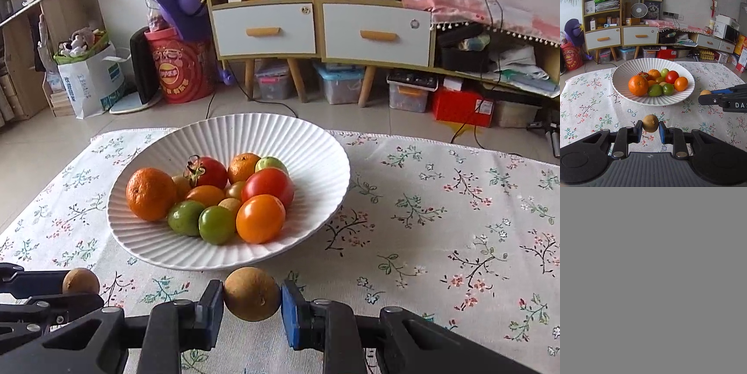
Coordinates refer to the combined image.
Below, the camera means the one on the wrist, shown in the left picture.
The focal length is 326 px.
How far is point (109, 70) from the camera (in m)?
1.375
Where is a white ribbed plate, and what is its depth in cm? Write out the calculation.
Pixel: (315, 147)
Opposite edges: (108, 226), (348, 159)
Apparent size = sqrt((348 - 108)^2 + (226 - 159)^2) = 249 px
Physical size ≈ 20.2 cm
Distance = focal length * physical size / apparent size = 326 * 20.2 / 249 = 26.4 cm
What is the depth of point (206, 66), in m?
1.302
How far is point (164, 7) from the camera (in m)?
1.027
